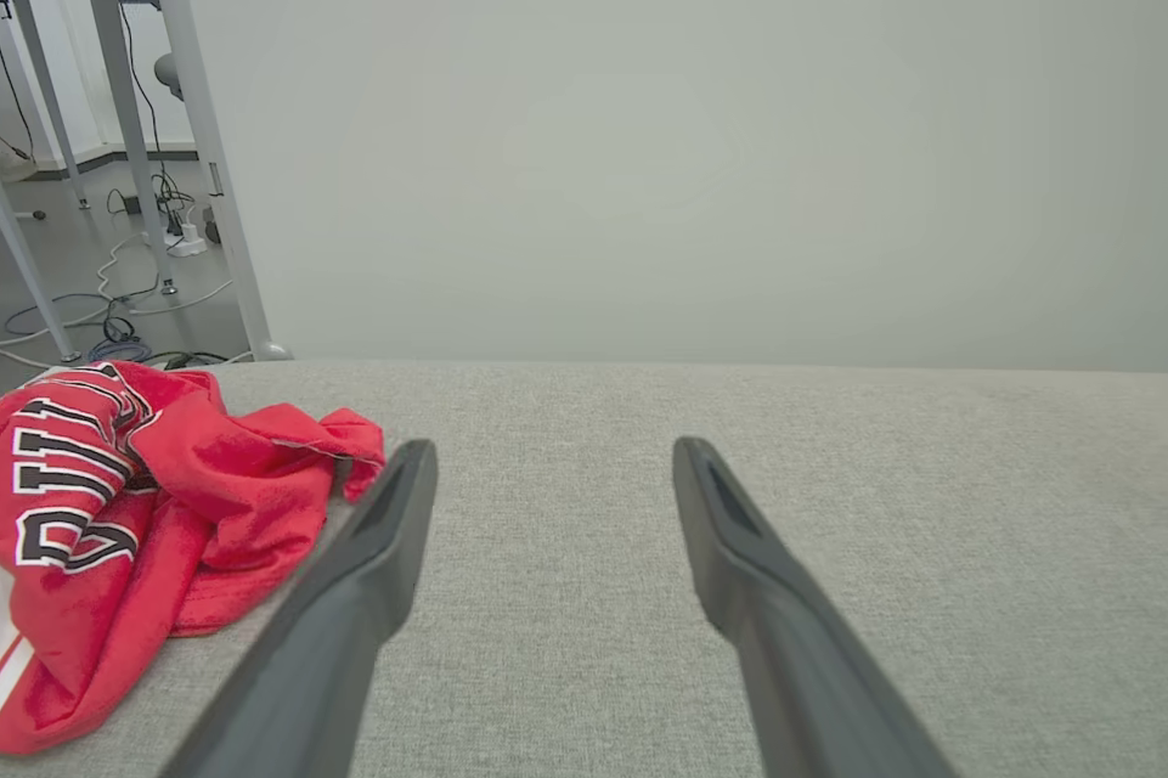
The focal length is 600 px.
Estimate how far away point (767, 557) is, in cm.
7.6
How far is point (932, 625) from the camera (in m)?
0.252
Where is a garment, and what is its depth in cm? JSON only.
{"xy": [137, 500], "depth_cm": 27.7}
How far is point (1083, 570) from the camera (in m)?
0.277
